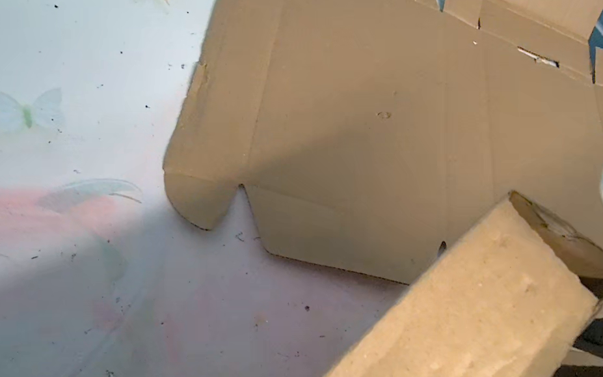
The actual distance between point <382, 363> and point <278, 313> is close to 170 millimetres.
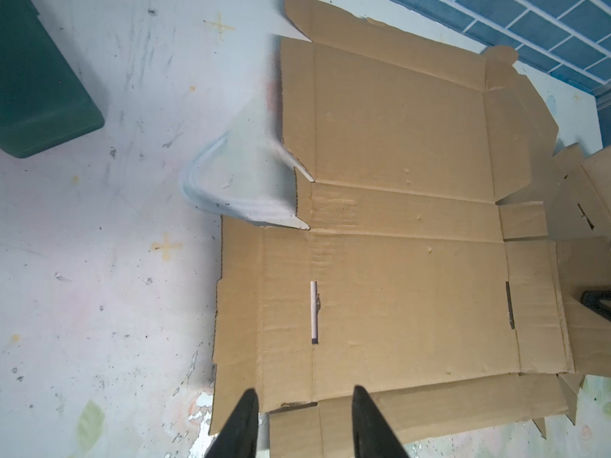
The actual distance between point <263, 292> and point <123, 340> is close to 117 millimetres.
